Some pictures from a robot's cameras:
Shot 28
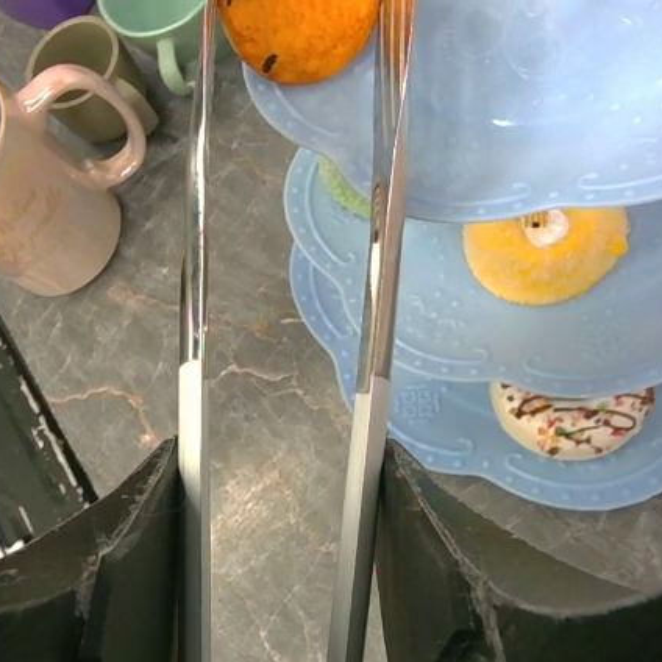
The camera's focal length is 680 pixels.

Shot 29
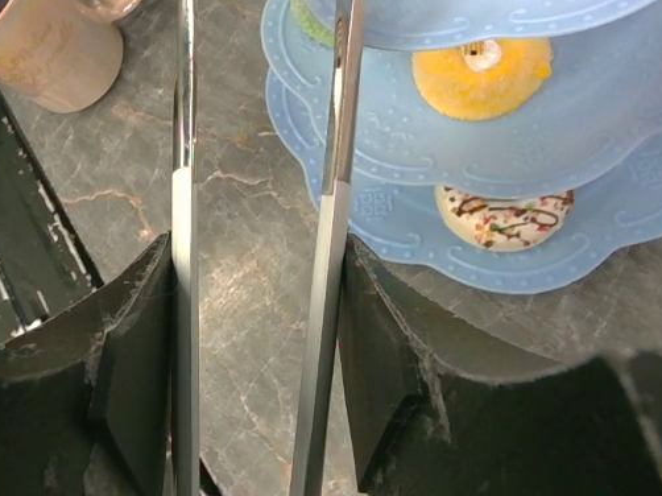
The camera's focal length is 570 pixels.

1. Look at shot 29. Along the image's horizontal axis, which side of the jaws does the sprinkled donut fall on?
right
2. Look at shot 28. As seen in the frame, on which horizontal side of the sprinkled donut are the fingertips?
left
